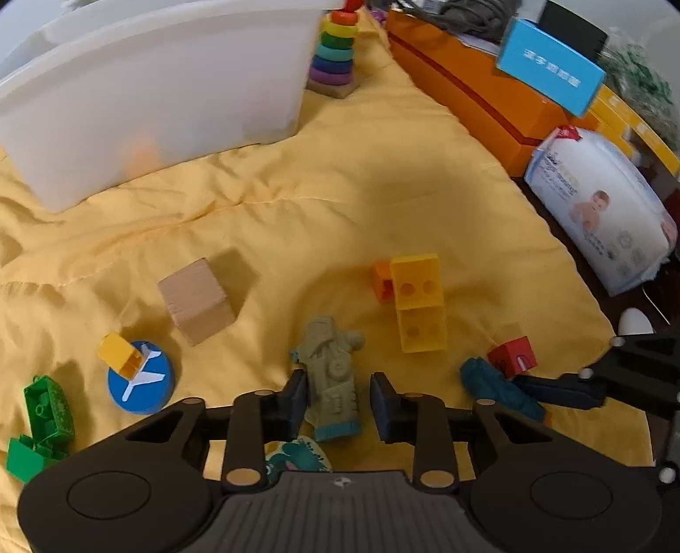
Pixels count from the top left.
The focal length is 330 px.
**Question:** Is it the case that the orange brick at [382, 281] is closer to the camera than the surface at [329, 210]?
**Answer:** yes

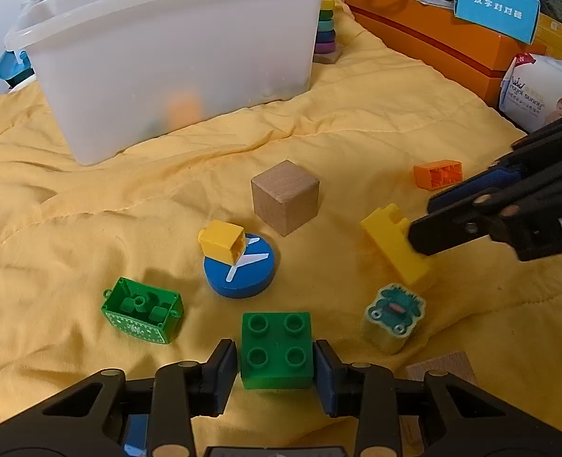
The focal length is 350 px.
**Question:** Is it the case that the orange brick at [439, 174] is closer to the camera than the yellow stepped brick at [397, 242]?
**Answer:** no

